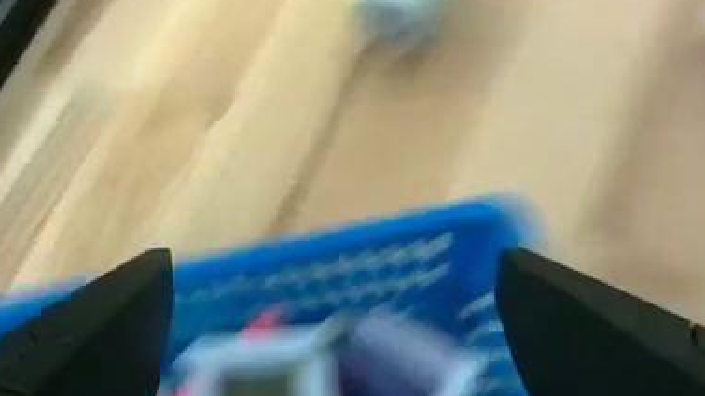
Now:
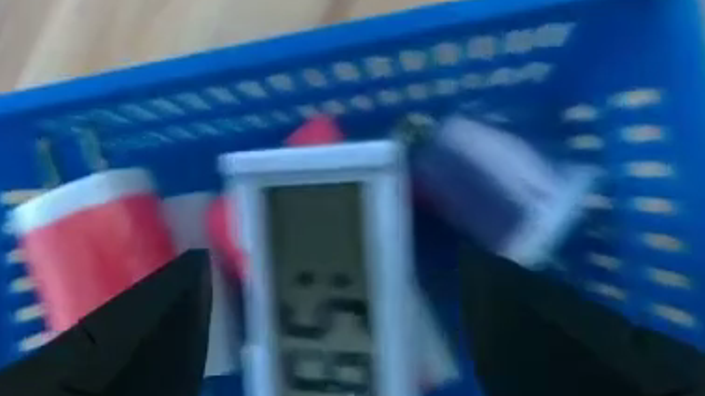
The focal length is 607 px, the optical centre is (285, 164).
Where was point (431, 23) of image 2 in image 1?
[338, 243]
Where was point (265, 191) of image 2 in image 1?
[221, 377]
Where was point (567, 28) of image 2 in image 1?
[442, 243]
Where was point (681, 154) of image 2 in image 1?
hidden
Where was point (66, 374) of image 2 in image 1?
on the gripper
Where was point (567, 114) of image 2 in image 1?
[465, 308]
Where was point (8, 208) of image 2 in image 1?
out of view
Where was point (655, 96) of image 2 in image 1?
hidden
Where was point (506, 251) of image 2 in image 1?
out of view
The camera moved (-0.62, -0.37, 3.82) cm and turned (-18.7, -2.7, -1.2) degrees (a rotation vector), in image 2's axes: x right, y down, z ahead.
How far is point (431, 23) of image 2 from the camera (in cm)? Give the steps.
Same point in image 1: (338, 243)
Lens distortion: small
Corrected for the turn = (338, 243) rotated by (18.7, 2.7, 1.2) degrees = (368, 44)
Parallax in x = 368 − 431 = -63 px
Pixels from centre = 368 − 285 = 83 px
Depth = (focal length × move right − pixels from centre × move ahead) ÷ parallax = (607 × (-0.62) − 83 × 3.82) ÷ (-63) = (-376.34 − 317.06) ÷ (-63) = -693.4 ÷ (-63) = 11.0 cm
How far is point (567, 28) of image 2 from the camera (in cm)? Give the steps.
Same point in image 1: (442, 243)
Lens distortion: small
Corrected for the turn = (442, 243) rotated by (18.7, 2.7, 1.2) degrees = (475, 46)
Parallax in x = 475 − 567 = -92 px
Pixels from centre = 475 − 285 = 190 px
Depth = (focal length × move right − pixels from centre × move ahead) ÷ parallax = (607 × (-0.62) − 190 × 3.82) ÷ (-92) = (-376.34 − 725.8) ÷ (-92) = -1102.14 ÷ (-92) = 12.0 cm
